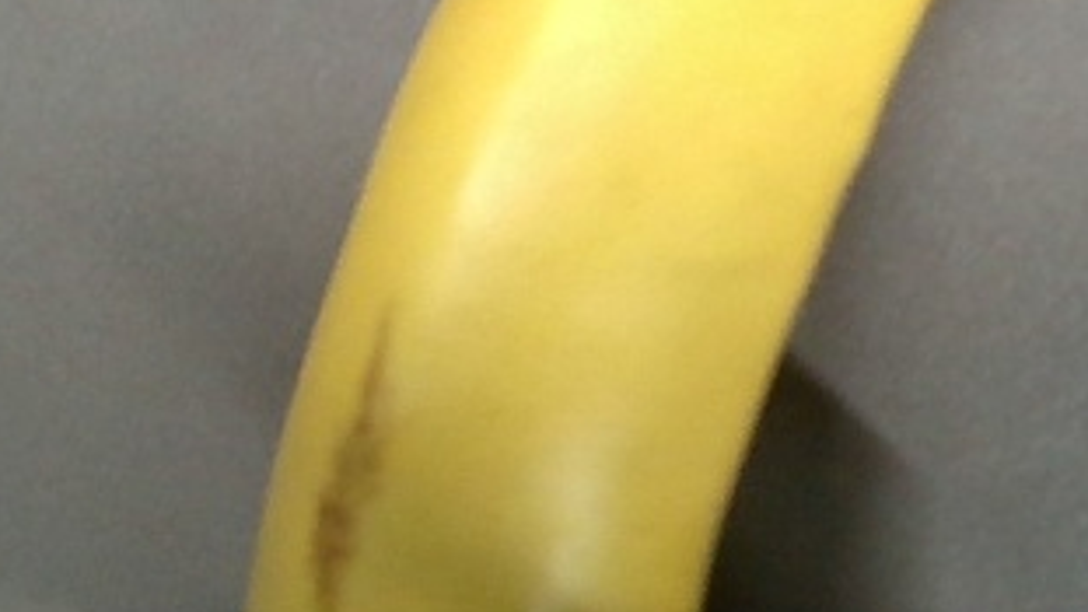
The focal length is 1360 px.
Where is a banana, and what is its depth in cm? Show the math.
Position in the image: (648, 85)
Opposite edges: (376, 166), (802, 294)
Size in the image = √((802 − 376)² + (294 − 166)²) = 445 px
True size ≈ 3.5 cm
Depth = focal length × true size / size in the image = 1360 × 3.5 / 445 = 10.7 cm
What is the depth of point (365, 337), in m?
0.10
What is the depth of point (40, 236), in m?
0.15
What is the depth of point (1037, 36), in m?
0.14
